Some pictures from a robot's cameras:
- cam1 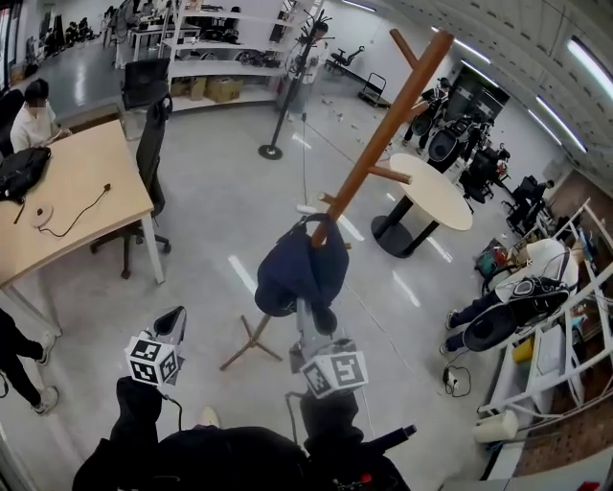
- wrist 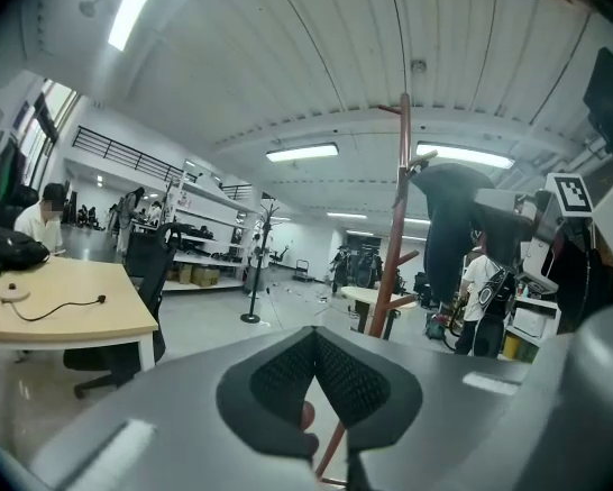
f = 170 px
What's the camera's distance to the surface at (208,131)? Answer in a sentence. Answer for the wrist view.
The range from the camera to the surface at (208,131) is 2.39 m.
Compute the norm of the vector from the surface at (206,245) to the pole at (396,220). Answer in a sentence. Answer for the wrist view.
The actual distance between the surface at (206,245) and the pole at (396,220) is close to 6.98 m.
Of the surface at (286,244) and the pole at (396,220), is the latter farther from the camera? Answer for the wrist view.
No
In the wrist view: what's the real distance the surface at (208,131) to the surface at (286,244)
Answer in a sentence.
The real-world distance between the surface at (208,131) and the surface at (286,244) is approximately 4.71 m.
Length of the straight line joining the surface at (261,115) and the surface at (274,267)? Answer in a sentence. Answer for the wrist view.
The surface at (261,115) and the surface at (274,267) sit about 5.50 m from each other.
